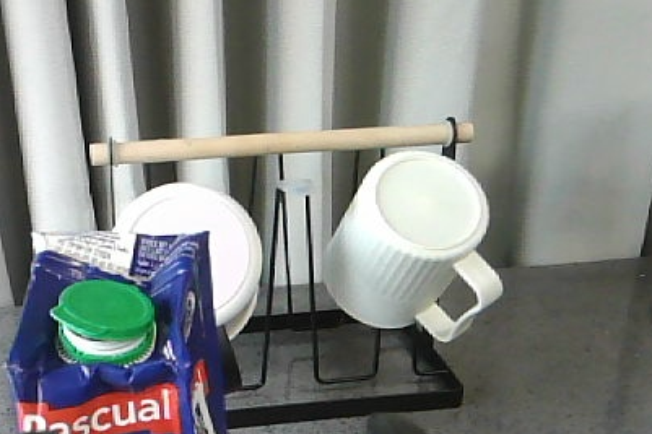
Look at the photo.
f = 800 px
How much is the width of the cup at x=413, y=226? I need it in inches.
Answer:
3.8
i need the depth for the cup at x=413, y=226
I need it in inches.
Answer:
17.7
